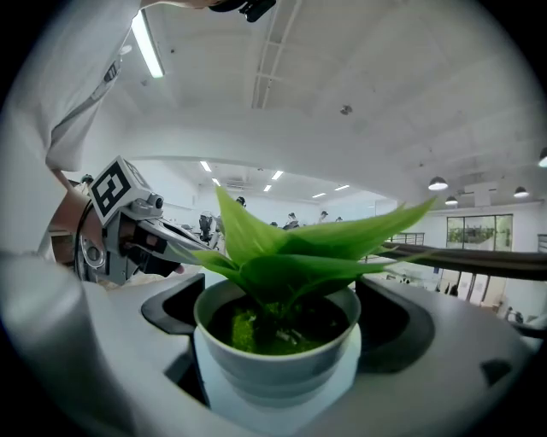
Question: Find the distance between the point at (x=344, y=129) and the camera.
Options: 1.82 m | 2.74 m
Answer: 2.74 m

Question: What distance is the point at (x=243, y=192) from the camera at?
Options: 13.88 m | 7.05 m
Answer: 7.05 m

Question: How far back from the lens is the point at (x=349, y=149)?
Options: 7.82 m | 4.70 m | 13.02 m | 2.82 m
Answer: 2.82 m

